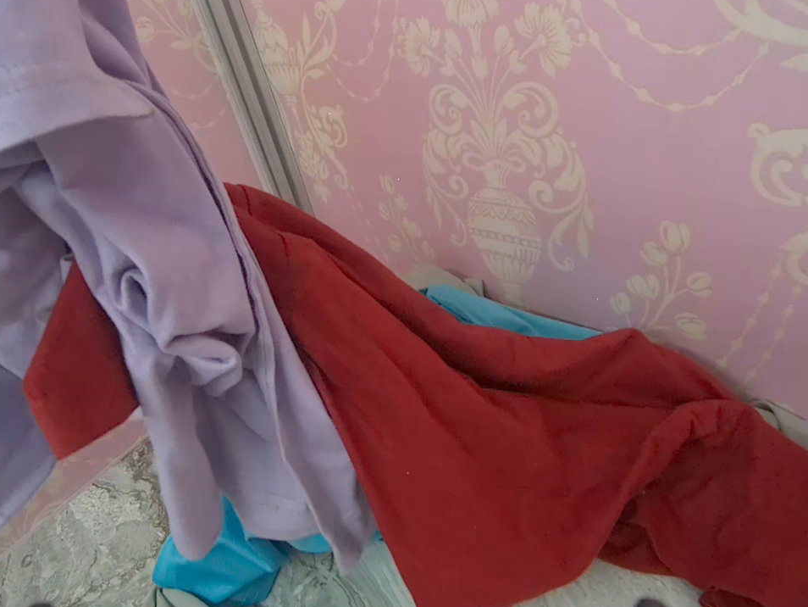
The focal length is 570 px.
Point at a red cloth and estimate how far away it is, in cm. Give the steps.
Pixel: (539, 456)
Endpoints: (534, 596), (632, 331)
Size in pixels = sqrt((632 - 534)^2 + (596 - 331)^2) = 283 px
True size ≈ 19.4 cm
Distance from the camera = focal length * true size / size in pixels = 570 * 19.4 / 283 = 39.1 cm
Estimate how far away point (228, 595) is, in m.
0.431
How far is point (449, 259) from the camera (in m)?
0.618
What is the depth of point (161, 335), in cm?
20.4
